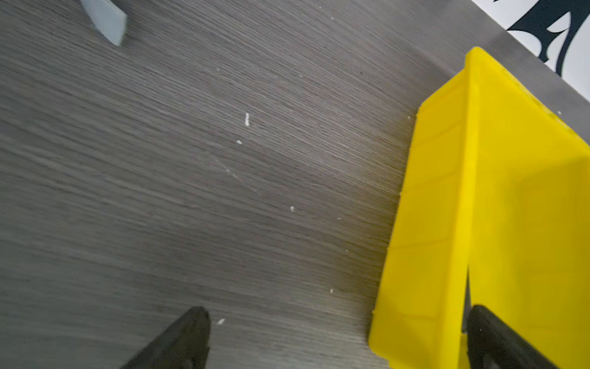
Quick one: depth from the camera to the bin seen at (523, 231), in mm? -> 255 millimeters from the camera.
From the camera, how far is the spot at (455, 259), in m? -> I'd say 0.130 meters.
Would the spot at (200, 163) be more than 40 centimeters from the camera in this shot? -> No
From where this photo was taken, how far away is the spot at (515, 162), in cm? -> Approximately 26.6 centimeters.
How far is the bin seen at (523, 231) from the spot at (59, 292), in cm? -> Looks like 36.6 centimeters.
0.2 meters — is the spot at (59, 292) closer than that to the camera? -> Yes
